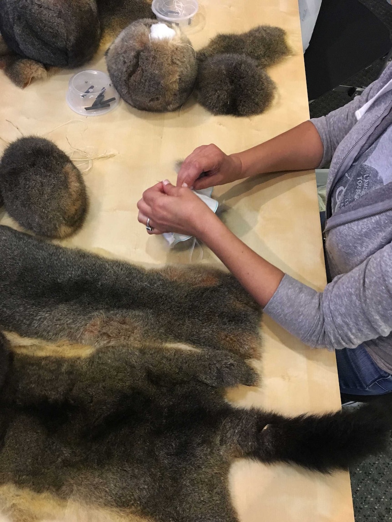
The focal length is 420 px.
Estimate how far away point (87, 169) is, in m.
0.789
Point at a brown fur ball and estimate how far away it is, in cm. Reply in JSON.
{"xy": [152, 67], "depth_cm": 76.9}
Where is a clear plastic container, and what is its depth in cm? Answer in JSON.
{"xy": [91, 93], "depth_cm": 86.2}
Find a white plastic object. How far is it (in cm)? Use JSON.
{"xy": [209, 203], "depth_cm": 71.8}
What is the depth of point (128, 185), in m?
0.779
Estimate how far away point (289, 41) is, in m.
0.928
